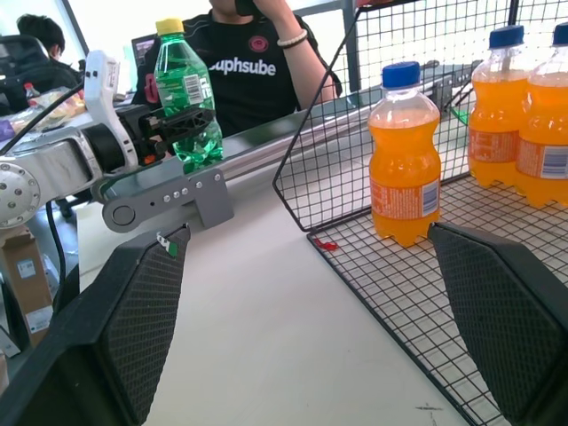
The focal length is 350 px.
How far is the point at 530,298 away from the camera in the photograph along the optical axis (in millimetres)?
62

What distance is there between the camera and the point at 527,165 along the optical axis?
1.102 ft

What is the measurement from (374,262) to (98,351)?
291 mm

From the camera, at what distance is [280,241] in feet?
1.240

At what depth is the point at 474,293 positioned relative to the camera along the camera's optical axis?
80mm

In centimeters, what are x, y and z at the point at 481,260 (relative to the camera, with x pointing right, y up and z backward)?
(4.4, -1.1, -7.7)

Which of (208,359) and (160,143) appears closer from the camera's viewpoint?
(208,359)

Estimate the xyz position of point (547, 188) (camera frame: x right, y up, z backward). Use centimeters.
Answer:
(25.3, 2.2, -33.0)

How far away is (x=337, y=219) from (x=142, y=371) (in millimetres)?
335

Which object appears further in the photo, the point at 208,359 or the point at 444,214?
the point at 444,214

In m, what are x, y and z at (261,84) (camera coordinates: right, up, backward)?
(-0.053, 0.342, -0.942)

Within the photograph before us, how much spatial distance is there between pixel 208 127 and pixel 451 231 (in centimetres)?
36.6

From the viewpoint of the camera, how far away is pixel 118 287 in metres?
0.064

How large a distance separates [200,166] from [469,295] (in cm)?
38.5

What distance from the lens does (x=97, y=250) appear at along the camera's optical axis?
44.4 centimetres

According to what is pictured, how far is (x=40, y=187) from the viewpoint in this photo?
0.309m

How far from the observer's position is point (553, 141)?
0.311m

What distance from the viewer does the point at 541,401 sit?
61 millimetres

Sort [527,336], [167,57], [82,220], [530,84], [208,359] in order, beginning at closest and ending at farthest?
[527,336], [208,359], [530,84], [167,57], [82,220]

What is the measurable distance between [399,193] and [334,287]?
0.327 ft

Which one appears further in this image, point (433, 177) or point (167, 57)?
point (167, 57)

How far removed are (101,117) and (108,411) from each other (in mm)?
344

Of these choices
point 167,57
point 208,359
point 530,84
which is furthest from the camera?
point 167,57
